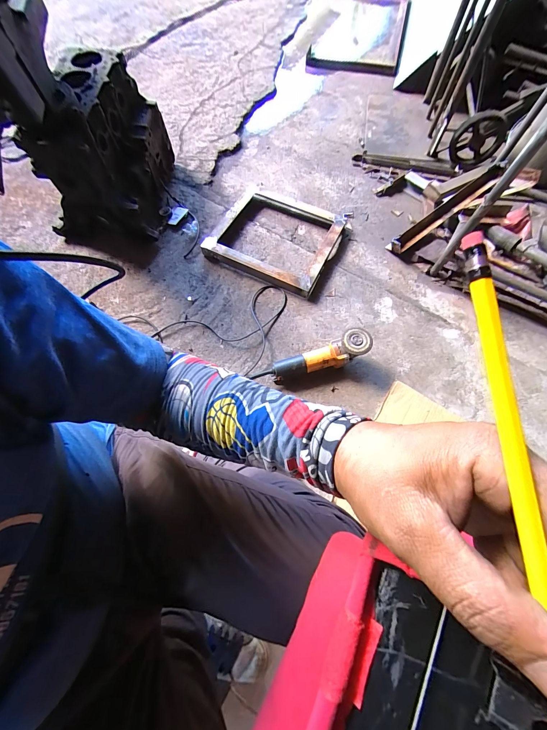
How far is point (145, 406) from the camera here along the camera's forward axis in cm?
24.8

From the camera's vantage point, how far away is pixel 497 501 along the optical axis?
0.361 ft

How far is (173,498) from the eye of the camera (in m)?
0.311

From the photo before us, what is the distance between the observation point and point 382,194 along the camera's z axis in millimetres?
1110

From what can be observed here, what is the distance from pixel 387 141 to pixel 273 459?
1.579 metres

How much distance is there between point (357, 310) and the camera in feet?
2.992

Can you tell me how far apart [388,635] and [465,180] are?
1.322 meters

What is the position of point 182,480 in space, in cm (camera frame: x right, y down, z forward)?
(-10.6, 13.5, 32.5)

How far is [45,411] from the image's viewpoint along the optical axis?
0.203 meters

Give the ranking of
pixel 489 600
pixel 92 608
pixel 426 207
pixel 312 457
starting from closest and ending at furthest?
pixel 489 600, pixel 312 457, pixel 92 608, pixel 426 207

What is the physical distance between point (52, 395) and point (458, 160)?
5.389ft

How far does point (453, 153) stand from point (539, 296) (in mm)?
744

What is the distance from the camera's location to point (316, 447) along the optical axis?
17.2 cm

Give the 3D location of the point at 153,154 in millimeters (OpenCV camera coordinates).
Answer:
(-445, -777, 1033)

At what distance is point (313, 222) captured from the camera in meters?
1.065

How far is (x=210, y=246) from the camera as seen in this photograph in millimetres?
963

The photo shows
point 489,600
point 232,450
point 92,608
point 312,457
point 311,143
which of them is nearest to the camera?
point 489,600

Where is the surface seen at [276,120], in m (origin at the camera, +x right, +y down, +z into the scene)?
(0.018, -1.298, 1.484)

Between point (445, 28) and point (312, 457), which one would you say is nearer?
point (312, 457)

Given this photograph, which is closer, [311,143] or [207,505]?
[207,505]

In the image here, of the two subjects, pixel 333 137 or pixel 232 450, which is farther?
pixel 333 137

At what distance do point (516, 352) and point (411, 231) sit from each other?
0.527m

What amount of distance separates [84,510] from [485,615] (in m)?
0.332
